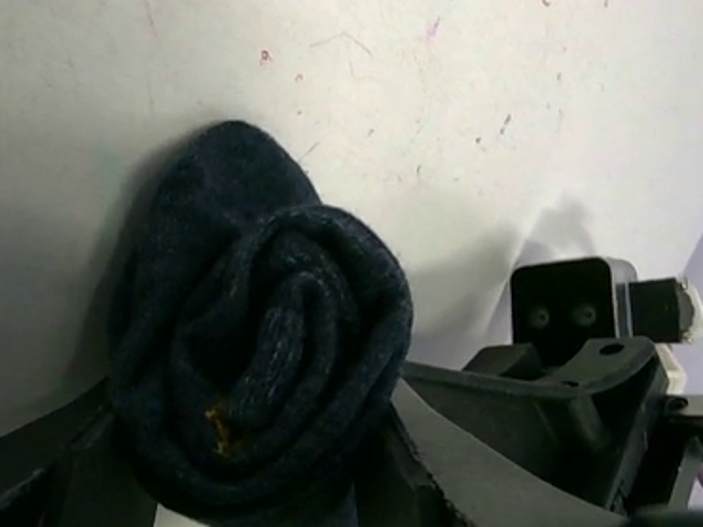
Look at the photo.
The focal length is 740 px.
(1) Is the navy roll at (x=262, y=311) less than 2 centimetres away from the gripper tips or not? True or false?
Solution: false
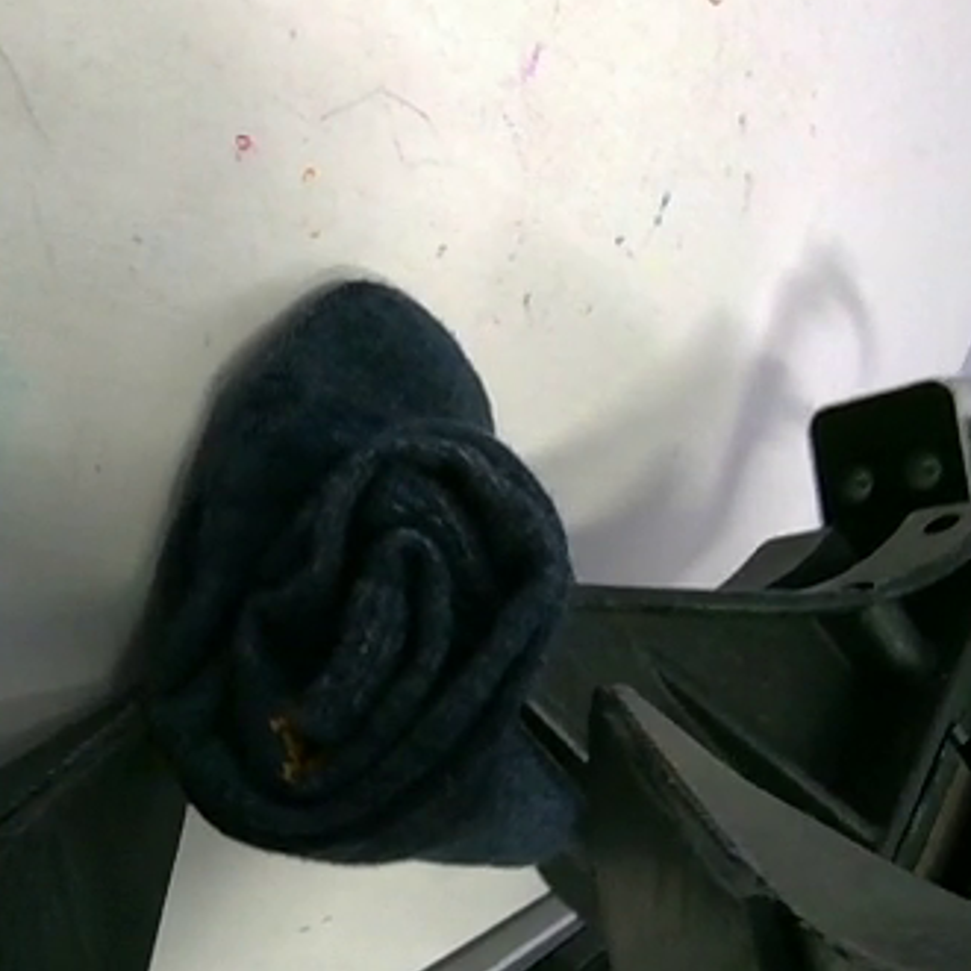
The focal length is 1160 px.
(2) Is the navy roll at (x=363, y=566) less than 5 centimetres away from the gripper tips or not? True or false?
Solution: true
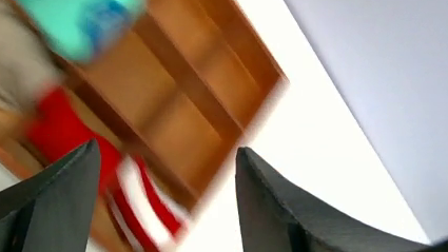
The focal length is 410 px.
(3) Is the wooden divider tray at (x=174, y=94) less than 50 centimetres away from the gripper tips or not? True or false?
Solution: true
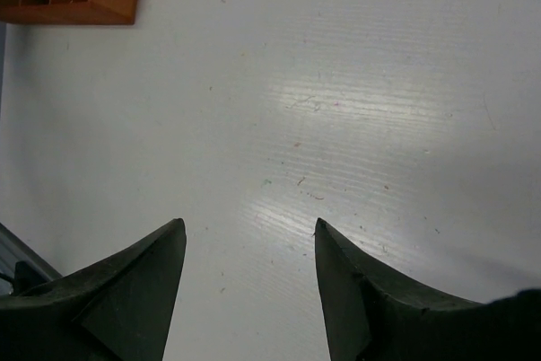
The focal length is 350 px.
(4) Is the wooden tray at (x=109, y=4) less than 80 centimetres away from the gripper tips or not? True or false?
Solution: true
